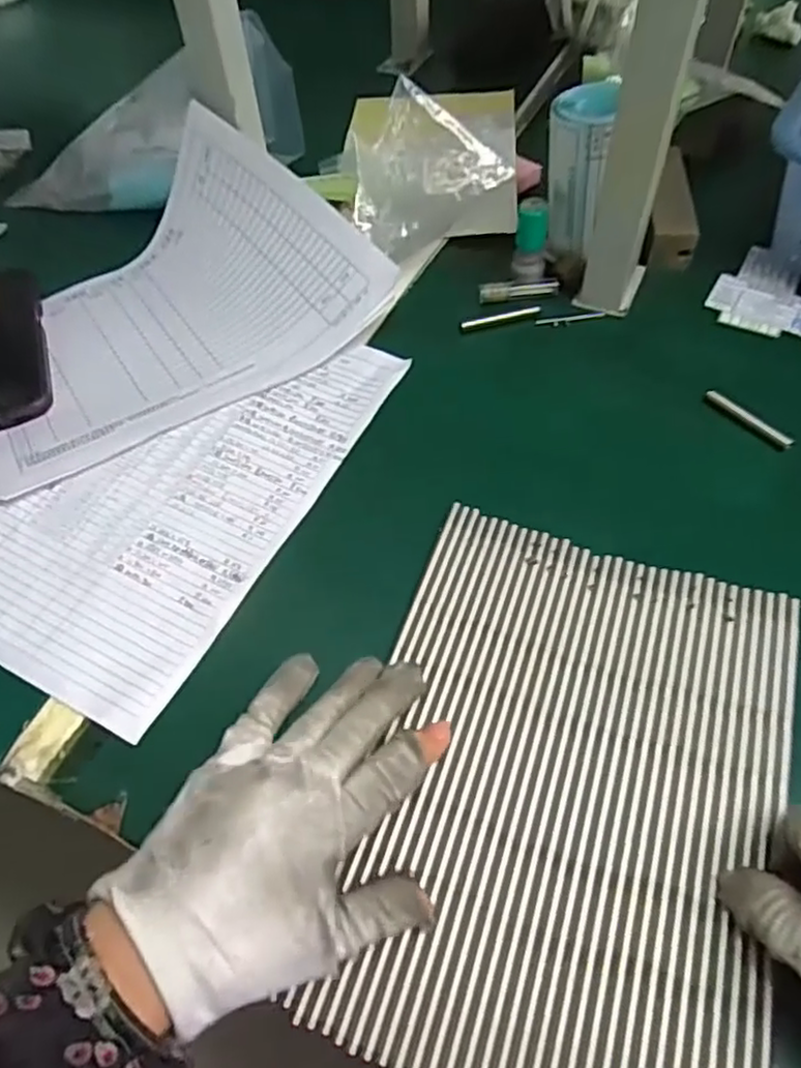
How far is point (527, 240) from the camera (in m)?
0.471
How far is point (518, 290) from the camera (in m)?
0.490
